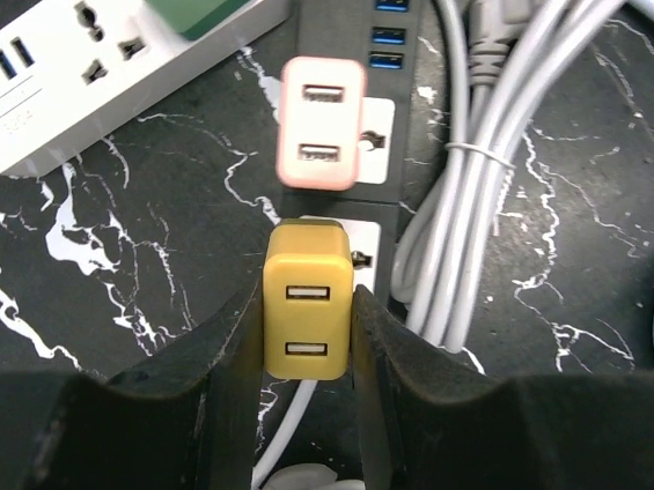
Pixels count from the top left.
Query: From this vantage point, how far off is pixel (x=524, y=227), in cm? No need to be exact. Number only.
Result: 21
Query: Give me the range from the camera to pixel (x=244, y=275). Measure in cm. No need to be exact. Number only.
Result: 22
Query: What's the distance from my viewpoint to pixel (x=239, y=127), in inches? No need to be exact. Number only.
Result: 8
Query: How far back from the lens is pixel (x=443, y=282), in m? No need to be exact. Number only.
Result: 0.18
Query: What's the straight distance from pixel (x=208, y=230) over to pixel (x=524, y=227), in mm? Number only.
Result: 151
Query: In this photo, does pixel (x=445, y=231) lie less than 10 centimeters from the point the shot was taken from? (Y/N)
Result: N.
